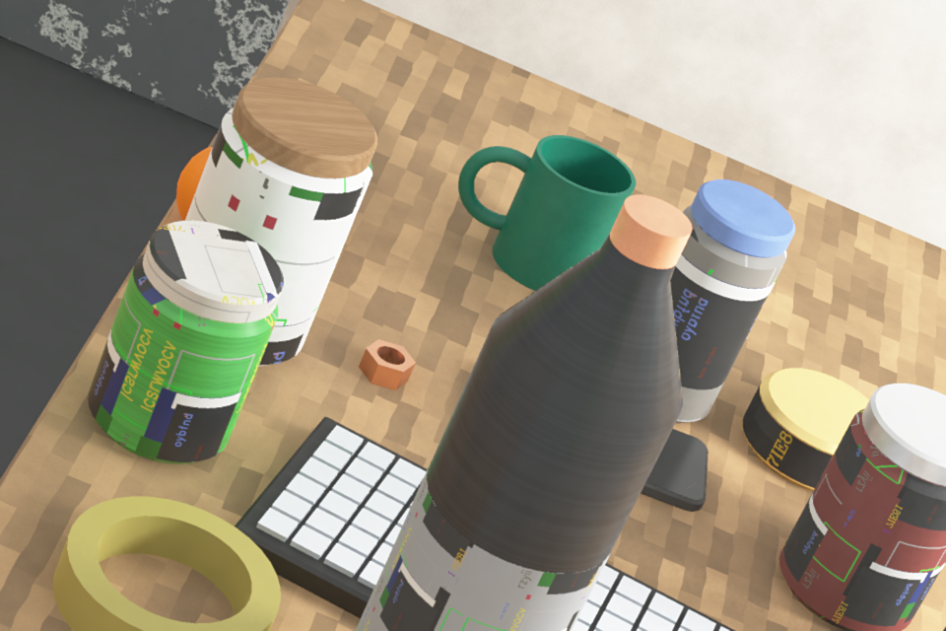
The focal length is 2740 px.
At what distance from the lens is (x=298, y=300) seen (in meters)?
1.476

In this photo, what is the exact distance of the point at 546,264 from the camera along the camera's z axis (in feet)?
5.487

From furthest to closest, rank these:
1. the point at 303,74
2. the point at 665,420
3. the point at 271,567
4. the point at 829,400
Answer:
the point at 303,74, the point at 829,400, the point at 271,567, the point at 665,420

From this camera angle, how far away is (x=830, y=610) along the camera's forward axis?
148.8 cm

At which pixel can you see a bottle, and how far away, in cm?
(546, 445), 112.9 cm

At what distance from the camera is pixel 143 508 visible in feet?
4.329

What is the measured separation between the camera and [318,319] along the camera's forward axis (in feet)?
5.132

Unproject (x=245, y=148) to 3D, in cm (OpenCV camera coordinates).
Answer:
(-11.9, -8.8, 143.5)

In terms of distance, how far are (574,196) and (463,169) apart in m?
0.076

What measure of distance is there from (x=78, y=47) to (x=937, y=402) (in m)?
2.064

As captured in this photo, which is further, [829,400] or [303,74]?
[303,74]

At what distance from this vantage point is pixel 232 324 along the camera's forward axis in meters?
1.355

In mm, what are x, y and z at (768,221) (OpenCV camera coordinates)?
(168, -54, 1559)

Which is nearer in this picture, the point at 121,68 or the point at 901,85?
the point at 901,85

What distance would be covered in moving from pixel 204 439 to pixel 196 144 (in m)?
1.992

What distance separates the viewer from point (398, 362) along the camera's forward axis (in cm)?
154.3

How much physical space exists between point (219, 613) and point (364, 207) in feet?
1.426

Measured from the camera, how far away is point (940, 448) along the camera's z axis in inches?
57.03
